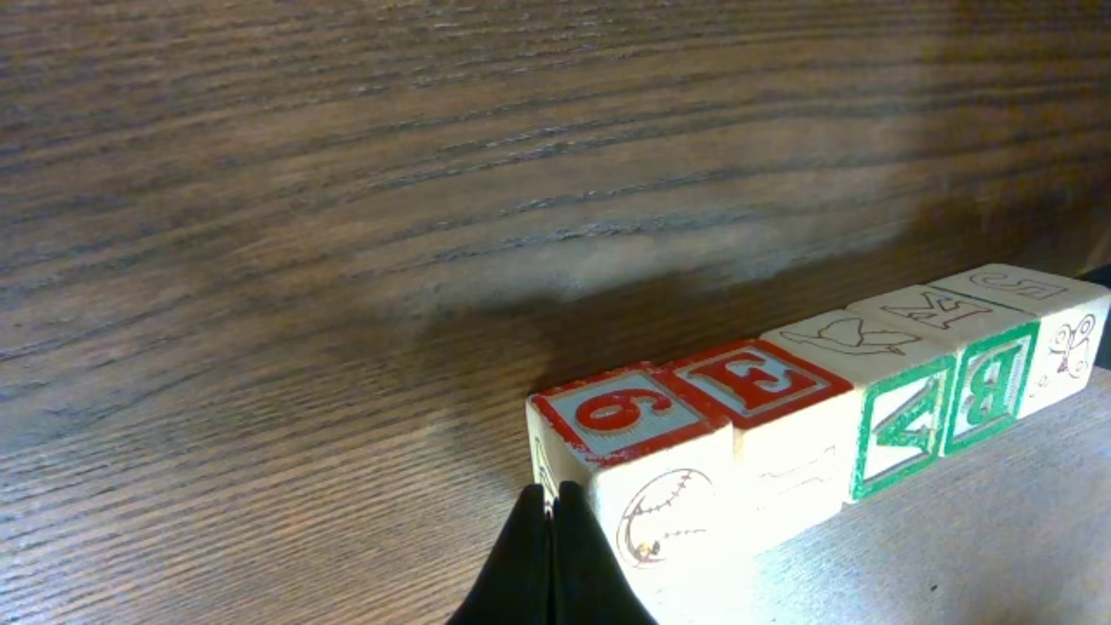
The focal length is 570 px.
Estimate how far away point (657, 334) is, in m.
0.12
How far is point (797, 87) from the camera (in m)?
0.12
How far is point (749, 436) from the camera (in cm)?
10.0
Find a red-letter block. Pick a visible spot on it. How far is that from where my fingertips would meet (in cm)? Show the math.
Where the fingertips would meet: at (551, 513), depth: about 9.5 cm
Red-letter block: at (747, 382), depth: about 11.5 cm
Forward = object depth - fingertip depth = 11.5 - 9.5 = 2.0 cm
Right of the fingertips: about 4.0 cm
Down from the fingertips: about -2.0 cm
Distance = sqrt(forward^2 + right^2 + down^2) = sqrt(2.0^2 + 4.0^2 + (-2.0)^2) = 4.9 cm
